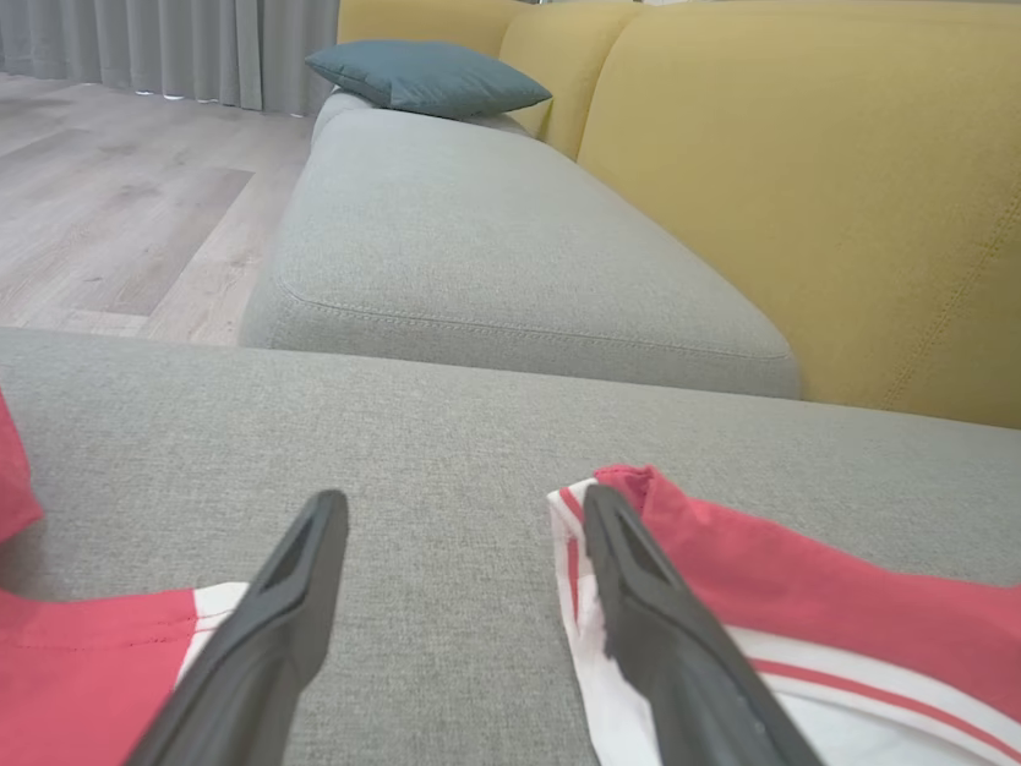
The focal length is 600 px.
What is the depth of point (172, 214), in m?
1.58
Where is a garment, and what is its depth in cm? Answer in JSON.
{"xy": [1014, 756], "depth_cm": 15.9}
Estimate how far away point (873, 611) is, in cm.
17.7
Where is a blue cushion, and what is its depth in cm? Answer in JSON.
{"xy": [420, 77], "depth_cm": 139.5}
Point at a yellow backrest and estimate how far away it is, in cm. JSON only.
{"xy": [948, 169], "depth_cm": 51.4}
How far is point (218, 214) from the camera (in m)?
1.65
